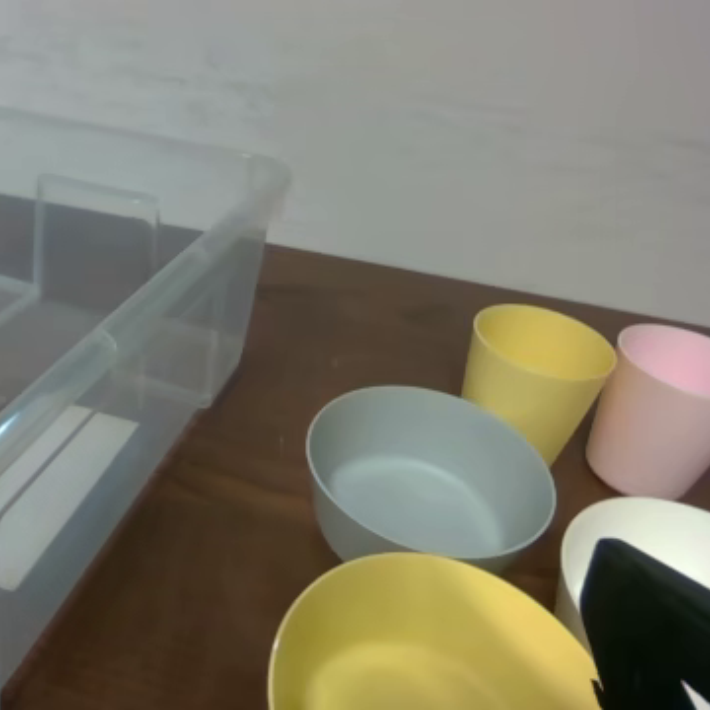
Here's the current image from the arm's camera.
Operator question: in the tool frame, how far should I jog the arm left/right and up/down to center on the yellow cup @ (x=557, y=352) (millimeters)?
right: 167, then down: 84
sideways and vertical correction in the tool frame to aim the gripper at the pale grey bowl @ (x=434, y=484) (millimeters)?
right: 91, then down: 144
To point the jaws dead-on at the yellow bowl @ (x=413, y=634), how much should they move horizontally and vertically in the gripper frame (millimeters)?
right: 59, then down: 144
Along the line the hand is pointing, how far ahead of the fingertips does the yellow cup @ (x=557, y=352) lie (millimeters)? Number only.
270
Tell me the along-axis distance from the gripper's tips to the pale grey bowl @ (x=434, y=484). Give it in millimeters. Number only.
223
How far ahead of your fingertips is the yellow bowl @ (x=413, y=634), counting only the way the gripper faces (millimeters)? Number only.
120
